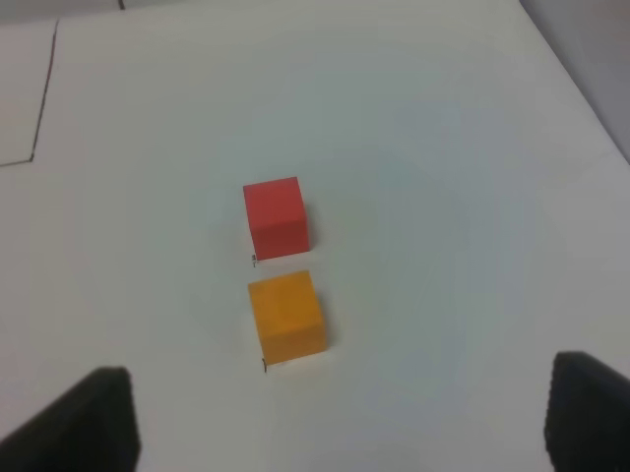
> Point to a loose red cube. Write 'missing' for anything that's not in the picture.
(277, 217)
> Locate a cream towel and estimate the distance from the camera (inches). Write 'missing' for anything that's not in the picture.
missing
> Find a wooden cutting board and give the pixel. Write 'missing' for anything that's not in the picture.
missing
